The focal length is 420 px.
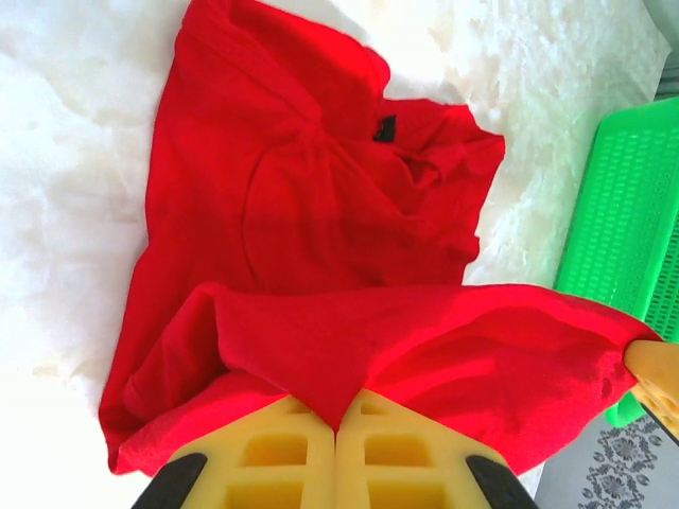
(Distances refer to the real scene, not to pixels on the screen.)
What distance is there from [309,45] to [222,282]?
0.127 m

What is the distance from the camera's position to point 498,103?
34.6 cm

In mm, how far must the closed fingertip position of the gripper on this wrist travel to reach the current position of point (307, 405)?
16

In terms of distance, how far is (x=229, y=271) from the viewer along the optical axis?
0.215 meters

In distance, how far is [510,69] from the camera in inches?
13.63

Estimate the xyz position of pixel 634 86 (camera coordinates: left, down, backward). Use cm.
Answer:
(-37.7, -21.4, -51.4)

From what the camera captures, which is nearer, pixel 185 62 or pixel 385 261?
pixel 185 62

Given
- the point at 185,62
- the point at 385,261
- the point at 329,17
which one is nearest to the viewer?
the point at 185,62

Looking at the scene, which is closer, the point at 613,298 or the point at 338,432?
the point at 338,432

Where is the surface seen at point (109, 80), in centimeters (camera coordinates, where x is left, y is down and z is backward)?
(9.4, -7.5, -17.4)

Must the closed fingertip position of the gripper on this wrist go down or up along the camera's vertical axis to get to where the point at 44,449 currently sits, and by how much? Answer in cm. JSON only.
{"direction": "down", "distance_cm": 5.3}

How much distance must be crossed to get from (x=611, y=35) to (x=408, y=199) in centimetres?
36.0

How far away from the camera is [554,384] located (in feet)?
0.688

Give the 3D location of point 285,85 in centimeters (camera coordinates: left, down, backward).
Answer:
(2.3, -8.5, -20.4)

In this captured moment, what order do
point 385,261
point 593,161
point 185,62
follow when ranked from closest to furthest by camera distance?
point 185,62 → point 385,261 → point 593,161

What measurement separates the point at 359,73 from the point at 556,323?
169 millimetres

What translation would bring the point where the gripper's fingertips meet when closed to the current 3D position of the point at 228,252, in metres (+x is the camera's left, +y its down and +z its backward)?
(0.054, -0.037, -0.119)

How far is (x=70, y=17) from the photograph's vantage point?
161 millimetres

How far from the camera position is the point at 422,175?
0.282 meters

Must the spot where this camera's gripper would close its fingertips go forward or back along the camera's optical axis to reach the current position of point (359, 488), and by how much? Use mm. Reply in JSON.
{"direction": "back", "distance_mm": 37}

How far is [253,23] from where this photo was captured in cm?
19.4

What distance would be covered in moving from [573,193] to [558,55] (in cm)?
15.7

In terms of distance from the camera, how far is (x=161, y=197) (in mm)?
195

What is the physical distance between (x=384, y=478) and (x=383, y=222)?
0.215m

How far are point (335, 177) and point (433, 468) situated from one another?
194mm

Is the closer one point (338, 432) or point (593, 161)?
point (338, 432)

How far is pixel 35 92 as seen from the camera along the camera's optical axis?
0.523 ft
